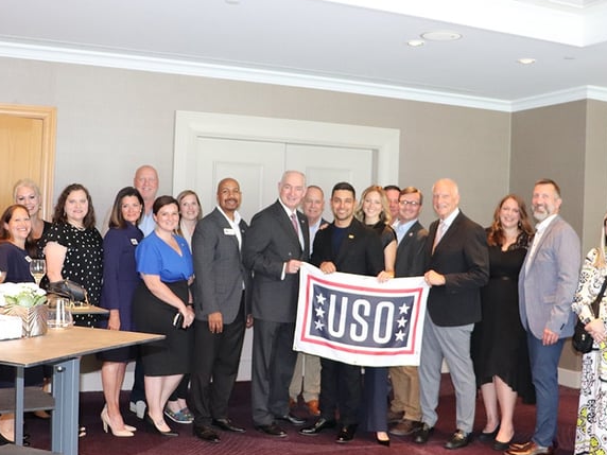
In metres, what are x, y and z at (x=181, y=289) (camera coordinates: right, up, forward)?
(-0.78, -0.39, 5.09)

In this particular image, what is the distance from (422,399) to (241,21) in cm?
276

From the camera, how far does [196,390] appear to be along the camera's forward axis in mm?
5130

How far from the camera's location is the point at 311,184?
24.2 ft

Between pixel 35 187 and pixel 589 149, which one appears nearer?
pixel 35 187

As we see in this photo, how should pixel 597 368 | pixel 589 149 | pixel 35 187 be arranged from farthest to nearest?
pixel 589 149 → pixel 35 187 → pixel 597 368

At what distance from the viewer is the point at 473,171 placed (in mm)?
8016

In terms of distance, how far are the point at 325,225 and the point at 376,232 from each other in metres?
0.49

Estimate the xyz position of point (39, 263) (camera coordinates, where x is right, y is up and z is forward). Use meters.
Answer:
(-1.33, -0.18, 4.00)

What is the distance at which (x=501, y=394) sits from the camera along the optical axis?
5041 millimetres

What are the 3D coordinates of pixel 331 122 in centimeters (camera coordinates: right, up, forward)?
(26, 96, 733)

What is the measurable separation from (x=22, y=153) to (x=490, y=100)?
14.7 ft

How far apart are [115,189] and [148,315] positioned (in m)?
1.89

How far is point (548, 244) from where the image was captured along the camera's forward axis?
4.75 m

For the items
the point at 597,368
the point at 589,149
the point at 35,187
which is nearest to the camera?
the point at 597,368

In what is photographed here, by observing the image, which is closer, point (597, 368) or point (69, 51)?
point (597, 368)

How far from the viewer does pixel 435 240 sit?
515 centimetres

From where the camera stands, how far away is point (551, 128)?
7681mm

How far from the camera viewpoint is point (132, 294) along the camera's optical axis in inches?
204

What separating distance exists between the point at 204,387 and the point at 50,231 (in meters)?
1.40

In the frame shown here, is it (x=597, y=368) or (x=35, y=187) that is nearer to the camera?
(x=597, y=368)

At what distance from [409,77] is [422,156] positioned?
94 centimetres

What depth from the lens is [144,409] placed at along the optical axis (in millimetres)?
5433
